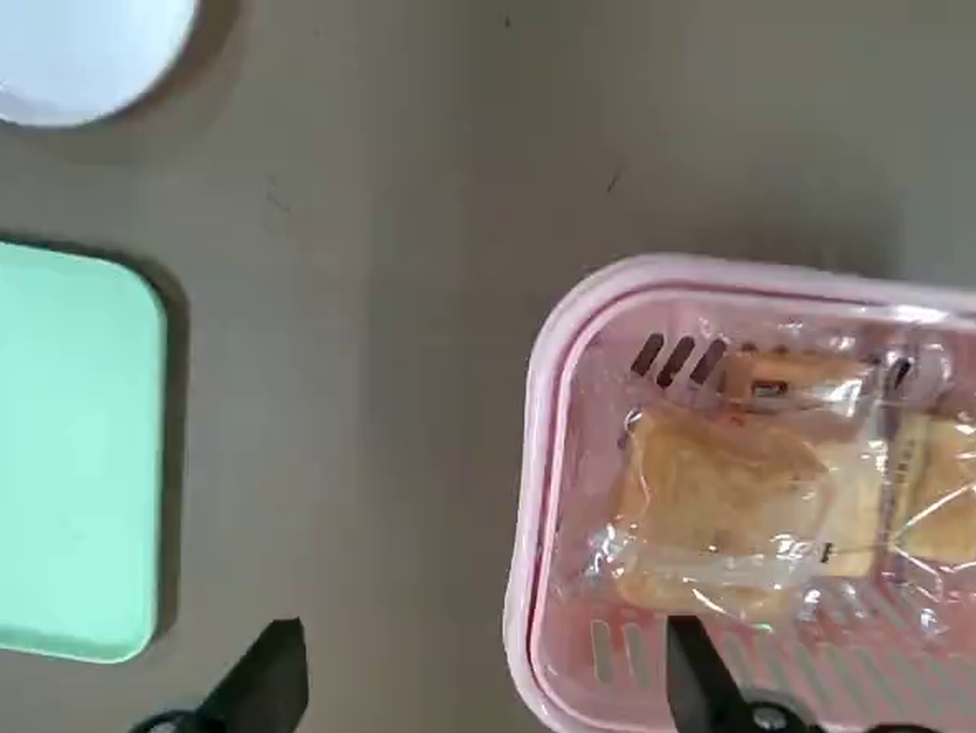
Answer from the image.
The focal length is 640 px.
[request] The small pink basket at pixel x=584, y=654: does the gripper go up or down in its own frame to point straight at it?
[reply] down
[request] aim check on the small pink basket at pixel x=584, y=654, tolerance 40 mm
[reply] nope
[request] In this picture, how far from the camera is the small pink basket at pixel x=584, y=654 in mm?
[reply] 326
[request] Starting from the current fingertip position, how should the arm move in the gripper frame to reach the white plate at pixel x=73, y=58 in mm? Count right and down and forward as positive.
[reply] (-237, -216, +215)
